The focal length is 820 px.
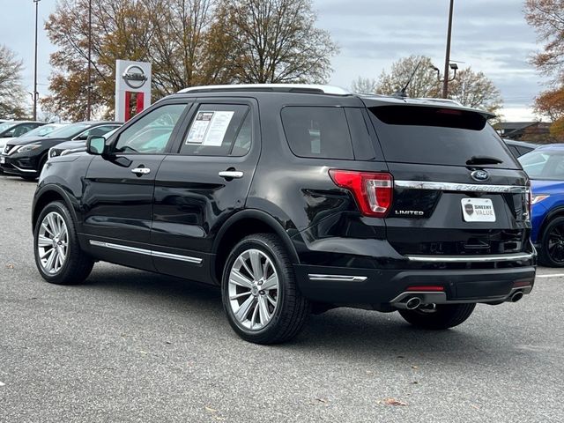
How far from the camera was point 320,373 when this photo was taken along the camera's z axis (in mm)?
5082

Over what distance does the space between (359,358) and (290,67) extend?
156 feet

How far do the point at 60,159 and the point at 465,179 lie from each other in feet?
13.3

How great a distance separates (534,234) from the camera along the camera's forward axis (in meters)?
10.9

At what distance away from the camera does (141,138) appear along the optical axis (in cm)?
696

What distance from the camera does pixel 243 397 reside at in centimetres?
449

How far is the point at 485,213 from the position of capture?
17.8 feet

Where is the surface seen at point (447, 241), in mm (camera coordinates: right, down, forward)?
(1048, 187, 5211)

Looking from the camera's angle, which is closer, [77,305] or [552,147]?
[77,305]

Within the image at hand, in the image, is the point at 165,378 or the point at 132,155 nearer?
the point at 165,378

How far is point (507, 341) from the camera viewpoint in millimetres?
6324

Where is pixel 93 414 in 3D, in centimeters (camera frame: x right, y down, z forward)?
(-94, 101, 410)

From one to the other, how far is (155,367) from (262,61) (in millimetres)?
48423

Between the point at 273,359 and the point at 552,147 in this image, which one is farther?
the point at 552,147

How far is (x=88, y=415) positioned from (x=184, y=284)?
12.8 ft

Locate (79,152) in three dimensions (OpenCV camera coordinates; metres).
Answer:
(-1.88, -0.55, 7.62)

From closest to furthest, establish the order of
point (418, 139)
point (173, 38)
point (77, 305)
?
point (418, 139)
point (77, 305)
point (173, 38)

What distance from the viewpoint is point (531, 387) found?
505 cm

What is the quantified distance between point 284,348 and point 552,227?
6.31 metres

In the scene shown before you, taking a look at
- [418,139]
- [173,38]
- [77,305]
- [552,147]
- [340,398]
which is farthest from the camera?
[173,38]

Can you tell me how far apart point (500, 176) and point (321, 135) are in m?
1.25

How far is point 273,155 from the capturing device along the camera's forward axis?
224 inches

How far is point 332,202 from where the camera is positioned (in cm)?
525
